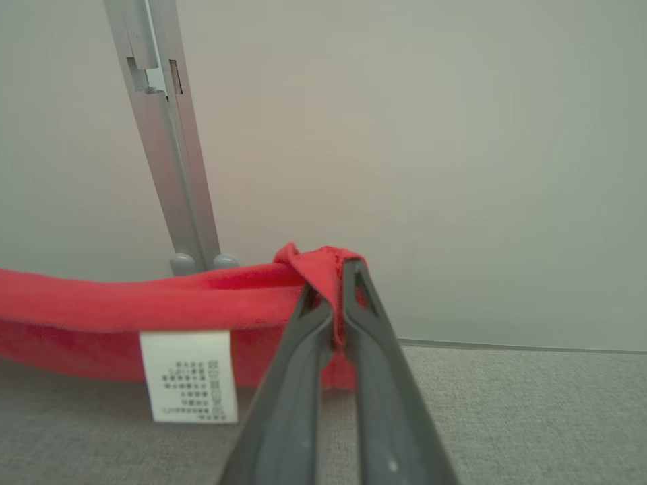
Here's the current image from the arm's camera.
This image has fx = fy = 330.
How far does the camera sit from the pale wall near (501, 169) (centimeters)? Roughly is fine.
40 centimeters.
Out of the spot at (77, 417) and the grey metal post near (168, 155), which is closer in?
The spot at (77, 417).
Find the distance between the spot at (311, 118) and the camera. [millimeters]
388 millimeters.
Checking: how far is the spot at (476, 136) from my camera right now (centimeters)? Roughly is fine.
38 centimeters.
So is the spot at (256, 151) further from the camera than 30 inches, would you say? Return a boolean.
False
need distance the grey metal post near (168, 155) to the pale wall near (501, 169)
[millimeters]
417 millimeters.
